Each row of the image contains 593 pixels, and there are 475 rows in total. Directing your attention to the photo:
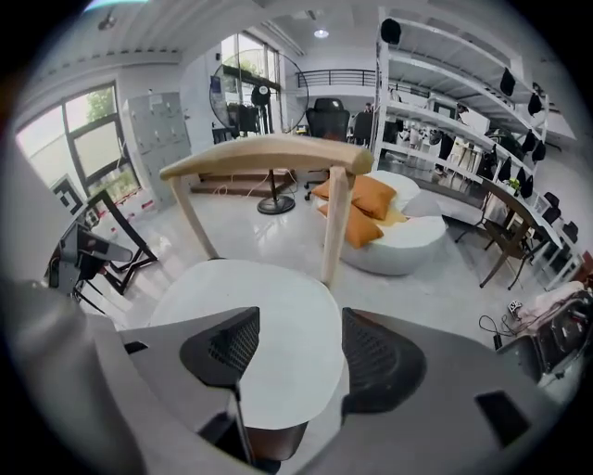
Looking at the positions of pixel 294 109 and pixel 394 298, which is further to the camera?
pixel 294 109

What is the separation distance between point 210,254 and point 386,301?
0.901 m

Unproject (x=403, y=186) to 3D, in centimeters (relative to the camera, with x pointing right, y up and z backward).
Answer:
(90.9, 43.1, -103.0)

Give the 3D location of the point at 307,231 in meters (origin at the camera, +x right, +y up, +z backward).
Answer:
(0.068, 0.034, -1.237)

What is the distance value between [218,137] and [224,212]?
2.851m

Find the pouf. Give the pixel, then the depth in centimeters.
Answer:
(408, 237), 68.7 centimeters

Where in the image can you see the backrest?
[260, 152]

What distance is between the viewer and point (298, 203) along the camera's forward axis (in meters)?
1.666

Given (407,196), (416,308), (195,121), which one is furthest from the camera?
(195,121)

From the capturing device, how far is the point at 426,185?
5.327 feet

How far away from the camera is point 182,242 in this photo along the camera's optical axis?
3.909ft

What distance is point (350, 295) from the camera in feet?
2.478

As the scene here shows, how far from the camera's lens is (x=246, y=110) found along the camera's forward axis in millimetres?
3348

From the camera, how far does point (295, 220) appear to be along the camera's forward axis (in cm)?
138.8

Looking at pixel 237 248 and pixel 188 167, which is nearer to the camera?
pixel 188 167

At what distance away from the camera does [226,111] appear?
289.0 centimetres

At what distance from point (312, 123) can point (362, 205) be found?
1430mm

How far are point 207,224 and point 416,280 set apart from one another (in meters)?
1.997

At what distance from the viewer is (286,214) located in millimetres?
1474

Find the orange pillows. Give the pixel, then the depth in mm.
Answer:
(366, 199), 883 mm
